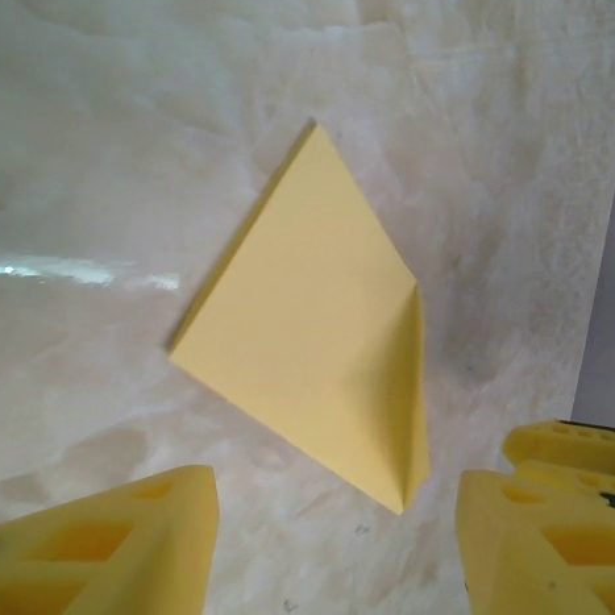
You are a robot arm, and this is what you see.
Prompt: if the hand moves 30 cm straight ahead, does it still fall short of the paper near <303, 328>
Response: No.

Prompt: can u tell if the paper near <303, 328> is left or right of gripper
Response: Left.

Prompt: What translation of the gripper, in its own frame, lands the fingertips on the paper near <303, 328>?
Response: 1.3 cm to the left, 2.5 cm down and 10.7 cm forward.

